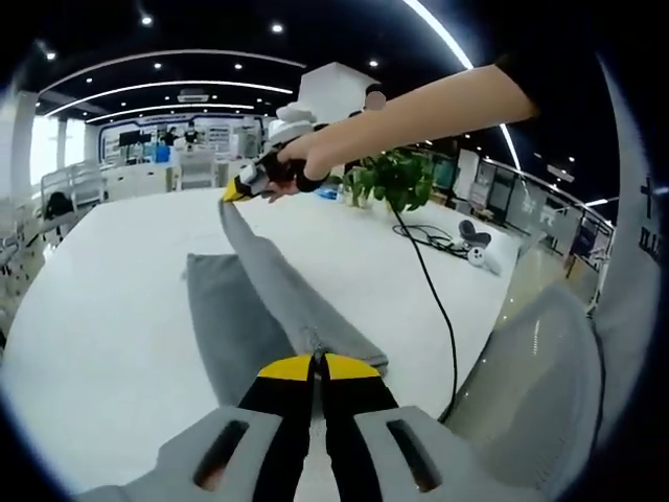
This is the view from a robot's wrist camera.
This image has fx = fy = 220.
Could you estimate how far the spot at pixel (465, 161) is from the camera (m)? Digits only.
4.88

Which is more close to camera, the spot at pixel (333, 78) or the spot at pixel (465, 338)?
spot at pixel (465, 338)

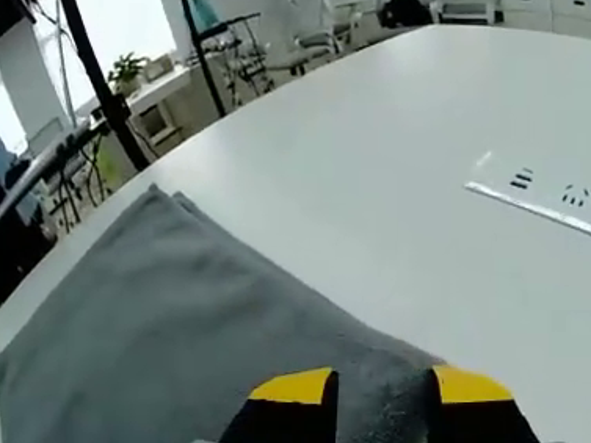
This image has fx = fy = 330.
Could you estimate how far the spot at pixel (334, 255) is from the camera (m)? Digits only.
0.22

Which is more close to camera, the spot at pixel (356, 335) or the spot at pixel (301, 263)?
spot at pixel (356, 335)

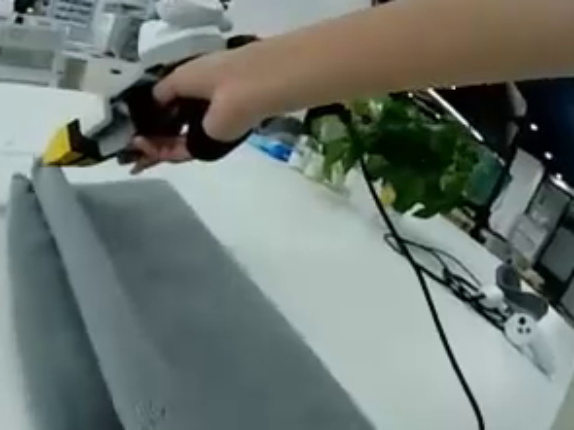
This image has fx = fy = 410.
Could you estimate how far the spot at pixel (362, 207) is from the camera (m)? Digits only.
1.01

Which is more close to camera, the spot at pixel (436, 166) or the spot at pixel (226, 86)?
spot at pixel (226, 86)

